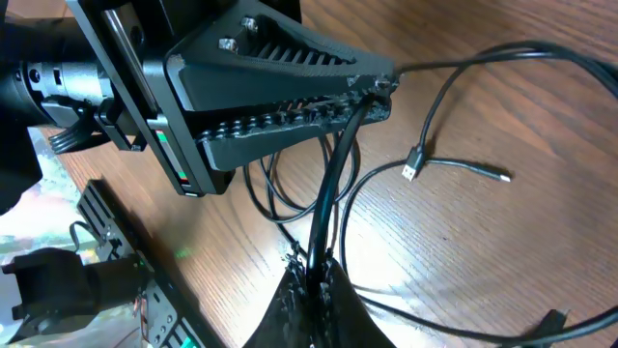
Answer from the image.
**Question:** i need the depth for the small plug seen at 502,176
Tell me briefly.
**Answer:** Somewhere near 10.3 inches.

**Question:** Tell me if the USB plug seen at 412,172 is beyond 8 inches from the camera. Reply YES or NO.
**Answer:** YES.

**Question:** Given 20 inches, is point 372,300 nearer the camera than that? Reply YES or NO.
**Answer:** YES.

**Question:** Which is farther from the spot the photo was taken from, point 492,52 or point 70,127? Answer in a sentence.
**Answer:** I think point 492,52.

